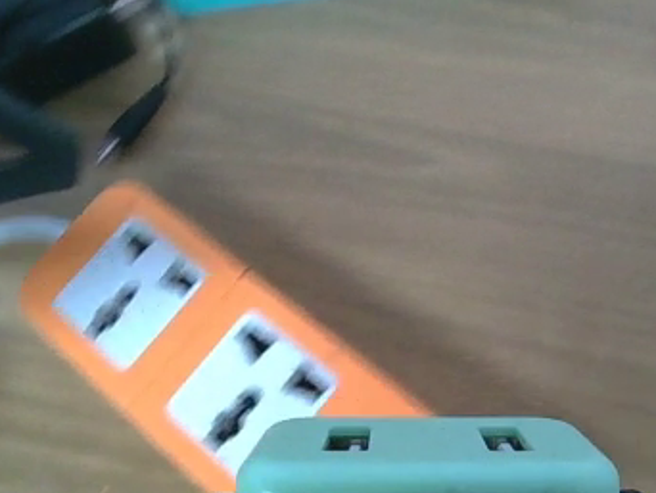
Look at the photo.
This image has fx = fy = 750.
Question: Ranking the spot at (633, 367) and the spot at (449, 56) by distance from the camera, which comes out farther?
(A) the spot at (449, 56)
(B) the spot at (633, 367)
Answer: A

Question: Could you figure out which of the spot at (444, 98) and the spot at (133, 361) is farther away?
(A) the spot at (133, 361)
(B) the spot at (444, 98)
Answer: B

Question: Compute the depth of the spot at (12, 365) in camera coordinates.
(A) 25.6 centimetres
(B) 17.2 centimetres
(C) 11.6 centimetres
(D) 38.0 centimetres
Answer: A

Question: I need to know which of the spot at (610, 476) and the spot at (566, 252) is farther from the camera.
(A) the spot at (610, 476)
(B) the spot at (566, 252)
Answer: B

Question: how far the spot at (12, 365) from the spot at (449, 56)
(A) 35.7 centimetres
(B) 17.6 centimetres
(C) 8.7 centimetres
Answer: B

Question: Compute the norm of the vector from the spot at (633, 367) to the spot at (610, 476).
(A) 13.8 centimetres
(B) 8.2 centimetres
(C) 4.9 centimetres
Answer: A

